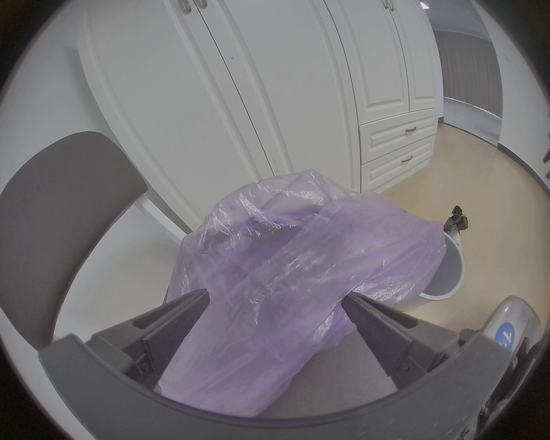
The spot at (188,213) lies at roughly 0.518 m from the camera.
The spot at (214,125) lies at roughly 0.374 m from the camera.
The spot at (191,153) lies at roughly 0.402 m from the camera.
